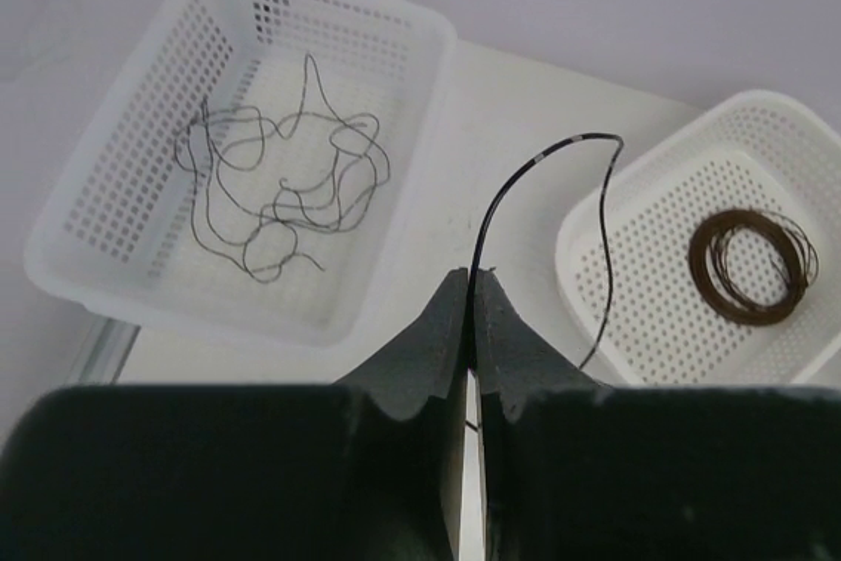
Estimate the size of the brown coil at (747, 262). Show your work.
Physical size: about 13.0 cm
Edge pixels: (697, 228), (800, 298)
Size in the image = sqrt((800 - 697)^2 + (298 - 228)^2) = 125 px
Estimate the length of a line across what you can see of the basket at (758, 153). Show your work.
Physical size: about 24.4 cm
Edge pixels: (647, 153), (819, 366)
Size in the image = sqrt((819 - 647)^2 + (366 - 153)^2) = 274 px
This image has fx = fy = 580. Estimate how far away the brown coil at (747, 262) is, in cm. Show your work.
Depth = focal length * physical size / size in the image = 580 * 13.0 / 125 = 60.3 cm
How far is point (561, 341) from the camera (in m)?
0.57
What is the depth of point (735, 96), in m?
0.60
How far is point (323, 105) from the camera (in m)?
0.62
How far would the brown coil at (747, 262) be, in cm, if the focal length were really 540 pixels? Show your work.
Depth = focal length * physical size / size in the image = 540 * 13.0 / 125 = 56.2 cm
